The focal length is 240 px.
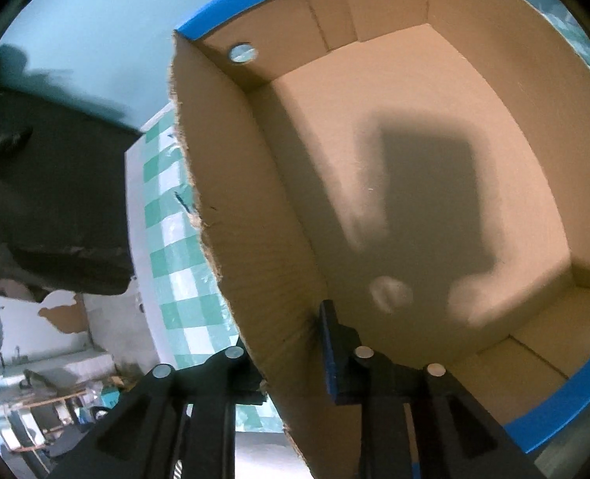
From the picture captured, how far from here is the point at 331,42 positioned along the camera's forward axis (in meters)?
0.165

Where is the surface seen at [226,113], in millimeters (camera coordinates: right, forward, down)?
(-45, 140, -85)

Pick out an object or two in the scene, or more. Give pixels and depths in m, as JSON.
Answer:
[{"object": "cardboard box", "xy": [257, 223], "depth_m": 0.120}]

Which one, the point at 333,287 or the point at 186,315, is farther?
the point at 186,315

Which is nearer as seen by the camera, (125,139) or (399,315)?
(399,315)

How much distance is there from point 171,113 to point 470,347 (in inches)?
15.90

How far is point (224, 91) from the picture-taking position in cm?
15.0

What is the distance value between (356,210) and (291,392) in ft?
0.421

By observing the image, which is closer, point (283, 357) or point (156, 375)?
point (156, 375)

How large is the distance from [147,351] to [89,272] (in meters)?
0.971

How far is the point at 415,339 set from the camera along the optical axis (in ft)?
0.491

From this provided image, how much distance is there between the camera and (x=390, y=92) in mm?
161

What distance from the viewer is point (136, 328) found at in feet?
4.140

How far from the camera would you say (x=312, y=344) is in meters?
0.115

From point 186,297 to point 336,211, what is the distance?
0.172 metres

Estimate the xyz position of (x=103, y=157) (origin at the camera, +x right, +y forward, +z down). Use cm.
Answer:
(-59.3, 53.7, -25.8)

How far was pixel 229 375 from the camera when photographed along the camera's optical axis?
0.216 ft

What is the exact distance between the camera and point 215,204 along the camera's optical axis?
3.66 inches
